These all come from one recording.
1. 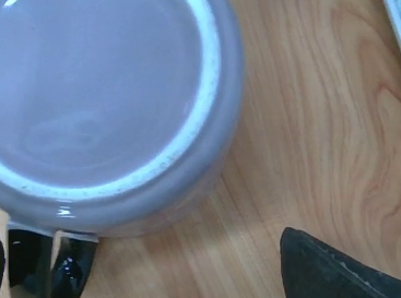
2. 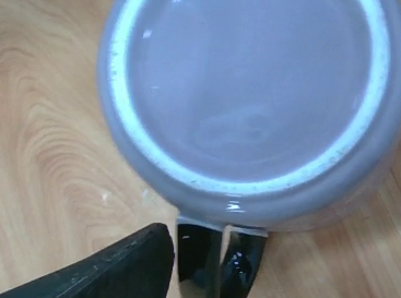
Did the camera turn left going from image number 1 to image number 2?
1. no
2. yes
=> 2
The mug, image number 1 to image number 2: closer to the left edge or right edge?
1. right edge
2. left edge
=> 1
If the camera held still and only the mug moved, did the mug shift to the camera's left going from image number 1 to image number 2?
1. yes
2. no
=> 2
